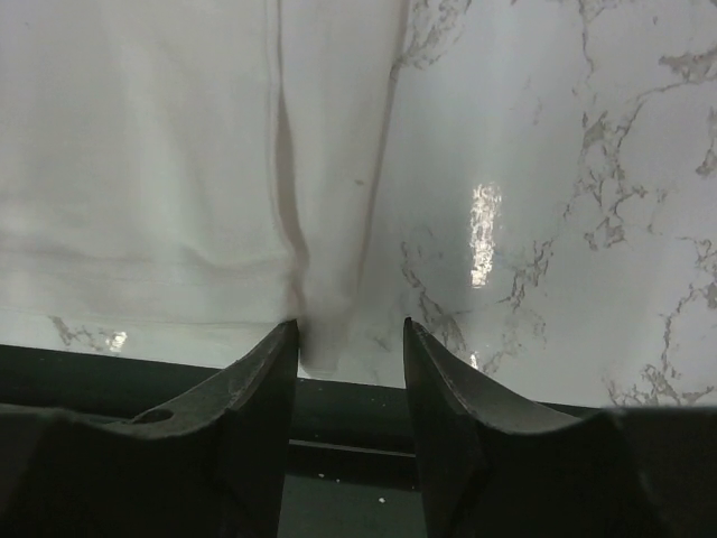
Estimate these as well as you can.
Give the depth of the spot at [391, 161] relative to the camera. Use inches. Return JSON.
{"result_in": 5.6}
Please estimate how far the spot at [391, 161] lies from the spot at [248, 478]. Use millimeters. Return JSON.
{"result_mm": 102}
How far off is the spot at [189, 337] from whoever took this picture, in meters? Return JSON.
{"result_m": 0.164}
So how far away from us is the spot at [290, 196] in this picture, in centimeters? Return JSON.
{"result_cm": 14.7}
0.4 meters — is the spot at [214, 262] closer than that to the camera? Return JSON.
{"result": true}
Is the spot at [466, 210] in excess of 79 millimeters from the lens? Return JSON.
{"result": true}
